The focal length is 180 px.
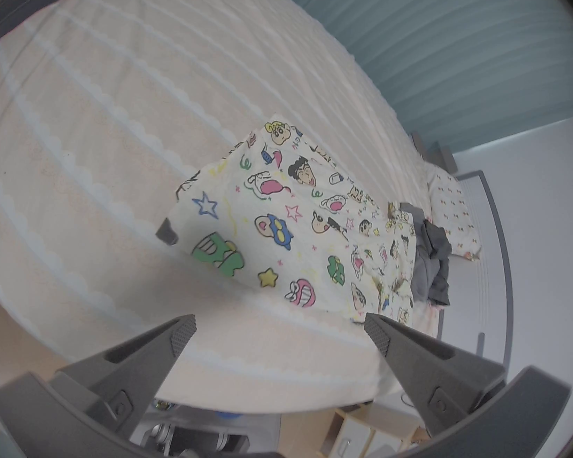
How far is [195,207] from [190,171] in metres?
0.06

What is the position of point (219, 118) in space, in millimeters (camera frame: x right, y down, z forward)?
(-88, -150, 211)

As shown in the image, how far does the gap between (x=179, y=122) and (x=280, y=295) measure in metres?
0.24

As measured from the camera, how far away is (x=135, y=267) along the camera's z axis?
12.9 centimetres

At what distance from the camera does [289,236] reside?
224mm

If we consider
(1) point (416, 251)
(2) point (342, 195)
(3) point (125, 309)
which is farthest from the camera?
(1) point (416, 251)

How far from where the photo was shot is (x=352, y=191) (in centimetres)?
35.7

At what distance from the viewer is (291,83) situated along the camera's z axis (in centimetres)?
32.3

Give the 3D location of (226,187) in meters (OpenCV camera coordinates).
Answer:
(-0.062, -0.043, 0.179)

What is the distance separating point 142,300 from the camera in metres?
0.13

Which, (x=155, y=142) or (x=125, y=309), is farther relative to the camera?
(x=155, y=142)

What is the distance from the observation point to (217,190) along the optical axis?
0.17m

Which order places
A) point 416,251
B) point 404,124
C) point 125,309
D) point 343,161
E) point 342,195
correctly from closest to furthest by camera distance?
point 125,309 < point 342,195 < point 343,161 < point 416,251 < point 404,124

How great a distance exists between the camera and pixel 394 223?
433mm

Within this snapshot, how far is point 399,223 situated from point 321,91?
0.43m

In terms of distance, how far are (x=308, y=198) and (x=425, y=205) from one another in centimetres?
92.9

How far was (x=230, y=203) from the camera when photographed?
18.2cm

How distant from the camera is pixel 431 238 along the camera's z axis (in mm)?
479

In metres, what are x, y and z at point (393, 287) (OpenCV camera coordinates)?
(0.279, 0.153, 0.422)

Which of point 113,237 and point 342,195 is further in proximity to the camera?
point 342,195

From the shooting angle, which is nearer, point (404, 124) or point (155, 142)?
point (155, 142)

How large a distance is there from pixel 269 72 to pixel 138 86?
24.5cm

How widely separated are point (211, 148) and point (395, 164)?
2.207ft
